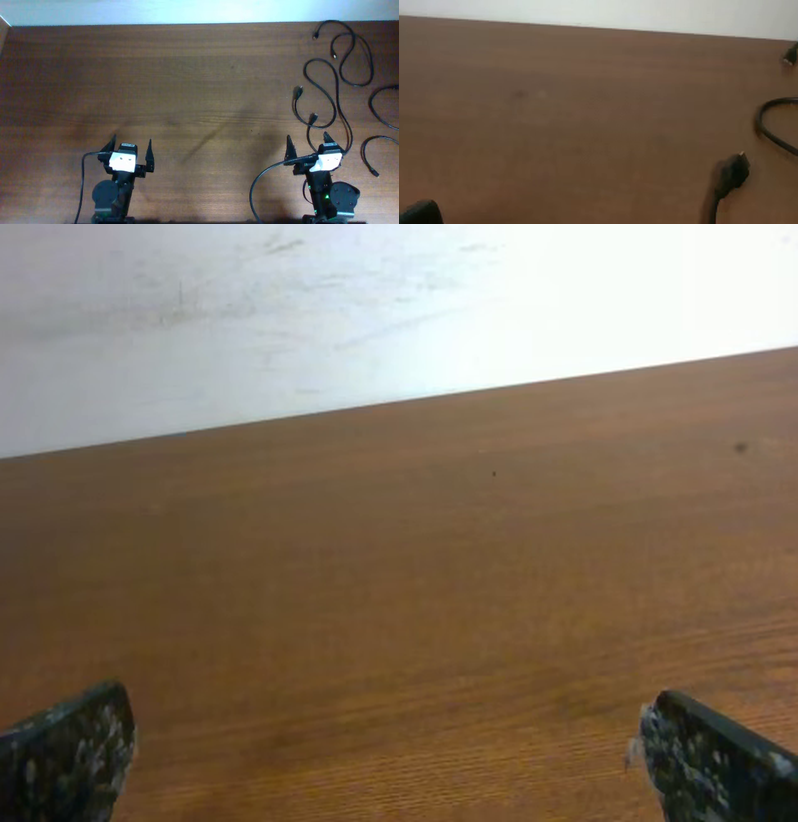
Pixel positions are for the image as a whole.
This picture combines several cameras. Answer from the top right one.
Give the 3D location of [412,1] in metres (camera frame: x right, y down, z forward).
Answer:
(-0.290, -0.175, 0.680)

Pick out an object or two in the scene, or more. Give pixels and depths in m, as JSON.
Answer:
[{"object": "plug", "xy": [731, 173], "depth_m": 0.354}]

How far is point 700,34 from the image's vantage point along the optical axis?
0.608m

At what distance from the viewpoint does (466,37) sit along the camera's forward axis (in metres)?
0.616

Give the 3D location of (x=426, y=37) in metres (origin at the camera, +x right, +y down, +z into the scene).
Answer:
(-0.242, -0.108, 0.619)

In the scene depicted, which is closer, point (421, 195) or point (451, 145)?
point (421, 195)

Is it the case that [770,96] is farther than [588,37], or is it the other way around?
[588,37]

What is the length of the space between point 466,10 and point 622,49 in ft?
0.881

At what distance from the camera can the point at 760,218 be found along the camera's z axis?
317 millimetres

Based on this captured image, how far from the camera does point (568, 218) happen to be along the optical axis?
0.330m

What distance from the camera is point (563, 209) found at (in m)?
0.337

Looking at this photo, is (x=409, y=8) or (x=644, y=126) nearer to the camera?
(x=644, y=126)

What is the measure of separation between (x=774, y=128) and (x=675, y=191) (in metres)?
0.139

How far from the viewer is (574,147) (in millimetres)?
400

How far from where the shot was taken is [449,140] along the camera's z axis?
1.365 feet

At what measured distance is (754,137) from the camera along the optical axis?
0.398 m

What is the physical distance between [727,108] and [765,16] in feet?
0.698

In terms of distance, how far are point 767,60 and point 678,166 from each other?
252mm
